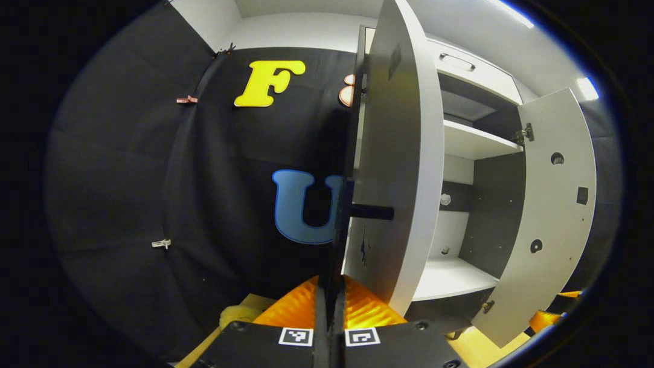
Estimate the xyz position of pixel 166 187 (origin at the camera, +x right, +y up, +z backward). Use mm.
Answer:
(-647, -11, -584)

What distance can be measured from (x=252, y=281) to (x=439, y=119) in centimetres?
85.7

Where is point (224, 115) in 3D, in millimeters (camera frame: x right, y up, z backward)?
(-412, 319, -659)

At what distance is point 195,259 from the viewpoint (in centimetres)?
64.9

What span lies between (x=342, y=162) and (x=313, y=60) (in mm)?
548

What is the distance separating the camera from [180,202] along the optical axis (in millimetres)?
634

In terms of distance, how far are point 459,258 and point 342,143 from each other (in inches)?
26.90

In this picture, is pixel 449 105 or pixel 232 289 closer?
pixel 449 105

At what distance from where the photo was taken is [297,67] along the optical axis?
0.683m

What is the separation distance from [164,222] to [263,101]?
70.5 centimetres

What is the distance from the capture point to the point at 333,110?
0.689m

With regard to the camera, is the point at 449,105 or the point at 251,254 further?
the point at 251,254

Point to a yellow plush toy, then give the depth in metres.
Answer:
[238,315], 0.433 metres

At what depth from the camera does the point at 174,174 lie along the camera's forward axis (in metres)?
0.603

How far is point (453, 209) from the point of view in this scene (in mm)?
596

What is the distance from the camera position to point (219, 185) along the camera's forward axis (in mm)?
658

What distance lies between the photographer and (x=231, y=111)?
0.663 m

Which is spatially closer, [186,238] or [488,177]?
[488,177]
